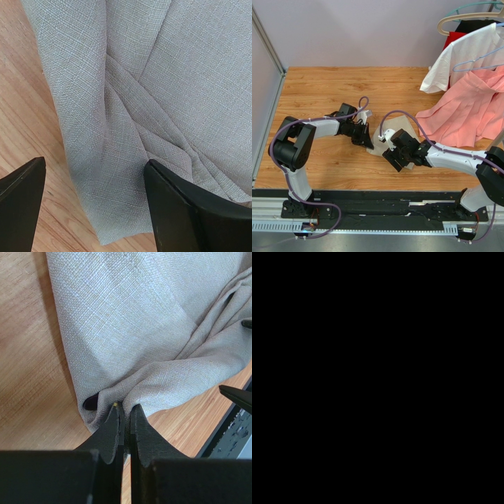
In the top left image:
The gripper's remaining advance to be level with the napkin at pixel (208, 80) is 4.6 centimetres.
Seen from the wrist camera, the napkin at pixel (208, 80) is offset from the fingertips by 7.4 centimetres right.
